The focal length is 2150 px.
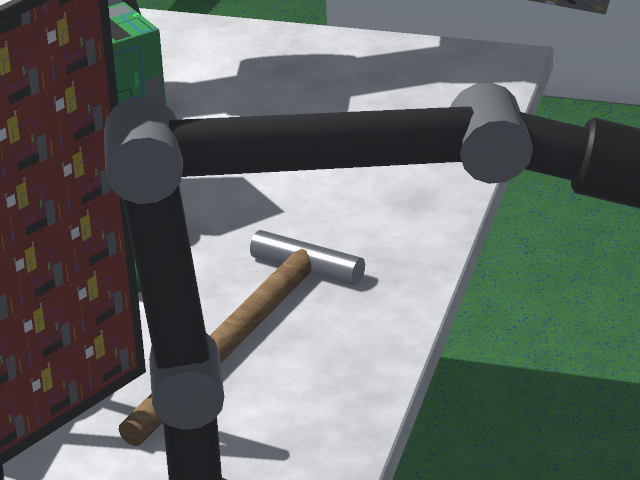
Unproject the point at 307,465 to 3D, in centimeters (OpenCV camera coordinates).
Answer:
(-1.0, 18.7, 178.1)

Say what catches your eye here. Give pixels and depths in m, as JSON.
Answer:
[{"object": "hammer", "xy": [260, 305], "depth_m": 1.940}]

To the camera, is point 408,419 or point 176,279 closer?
point 176,279

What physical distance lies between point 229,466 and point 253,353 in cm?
16.0

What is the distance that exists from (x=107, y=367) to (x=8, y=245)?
17.3cm

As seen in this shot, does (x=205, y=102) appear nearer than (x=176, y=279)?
No

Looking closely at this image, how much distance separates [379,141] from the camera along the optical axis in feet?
5.104

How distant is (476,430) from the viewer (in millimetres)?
2807

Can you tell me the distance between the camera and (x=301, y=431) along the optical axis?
1.819m

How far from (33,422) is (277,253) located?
1.454 feet

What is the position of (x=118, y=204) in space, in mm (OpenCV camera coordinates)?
(-152, -27, 1621)

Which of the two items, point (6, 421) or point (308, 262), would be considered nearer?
point (6, 421)

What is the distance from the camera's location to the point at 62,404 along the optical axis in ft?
5.421

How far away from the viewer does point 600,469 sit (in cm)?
273.0

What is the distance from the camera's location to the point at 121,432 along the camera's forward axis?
1.809 meters

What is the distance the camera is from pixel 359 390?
1.865 metres

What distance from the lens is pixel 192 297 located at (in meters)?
1.578

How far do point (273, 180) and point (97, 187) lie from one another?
582mm
